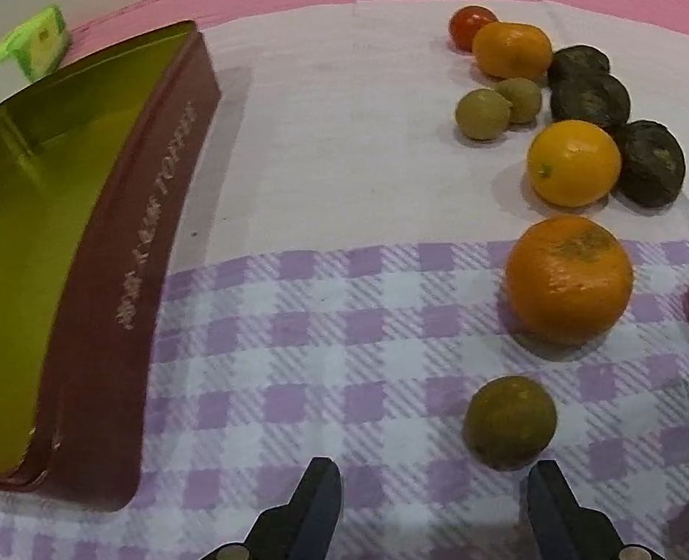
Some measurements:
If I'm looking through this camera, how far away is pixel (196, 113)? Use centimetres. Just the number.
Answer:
21.4
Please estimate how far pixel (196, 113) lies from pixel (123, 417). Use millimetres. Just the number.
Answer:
151
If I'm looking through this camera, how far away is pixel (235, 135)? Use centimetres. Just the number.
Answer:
22.2
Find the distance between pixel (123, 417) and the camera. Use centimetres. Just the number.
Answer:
13.3
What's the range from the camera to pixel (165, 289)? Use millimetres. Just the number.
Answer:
174
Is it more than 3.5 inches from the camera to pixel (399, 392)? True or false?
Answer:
True.
